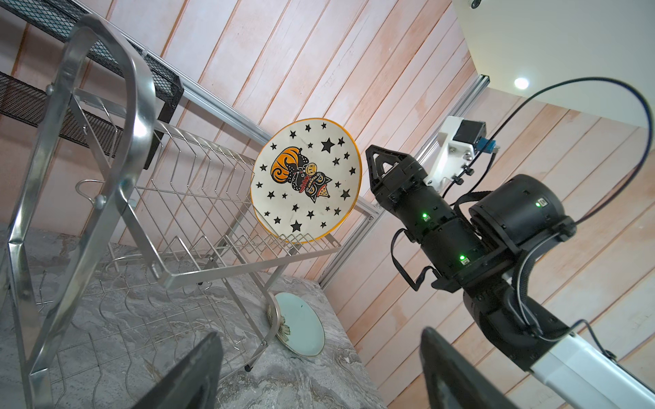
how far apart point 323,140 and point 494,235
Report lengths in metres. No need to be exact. ~0.29 metres
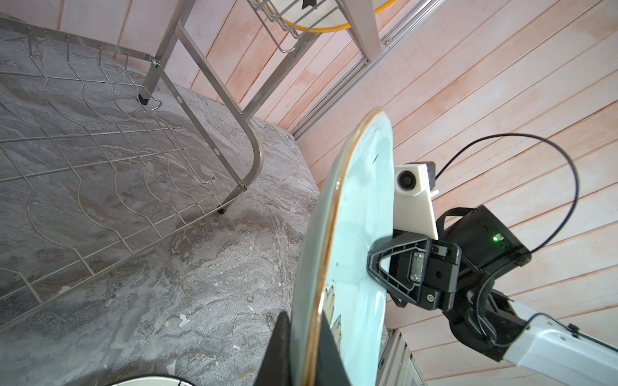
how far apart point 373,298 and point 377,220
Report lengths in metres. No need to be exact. ~0.07 metres
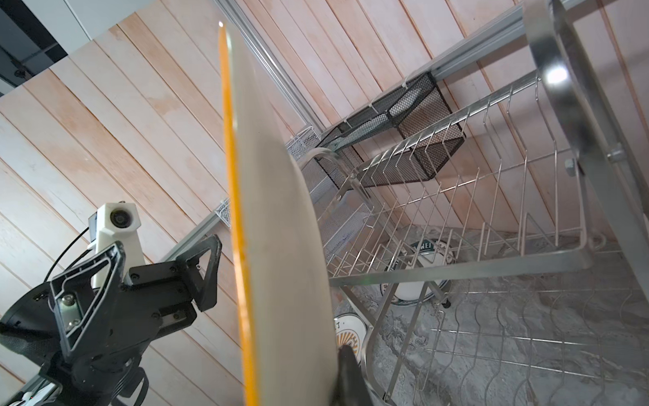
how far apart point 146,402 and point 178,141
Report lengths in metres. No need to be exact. ~0.62 metres
